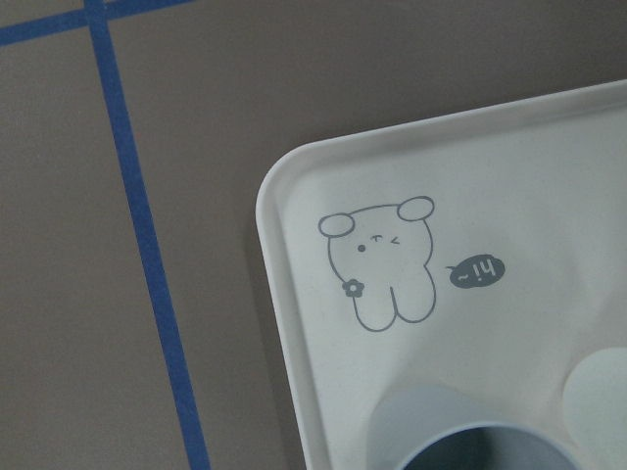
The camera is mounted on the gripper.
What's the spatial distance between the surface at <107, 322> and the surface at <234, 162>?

10.4 centimetres.

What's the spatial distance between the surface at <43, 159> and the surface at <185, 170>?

7.4 centimetres.

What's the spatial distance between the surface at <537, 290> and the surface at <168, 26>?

23.5 centimetres.

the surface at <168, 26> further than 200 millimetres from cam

Yes.

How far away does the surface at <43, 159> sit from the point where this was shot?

23.5 centimetres.

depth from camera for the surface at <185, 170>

23.5 centimetres.

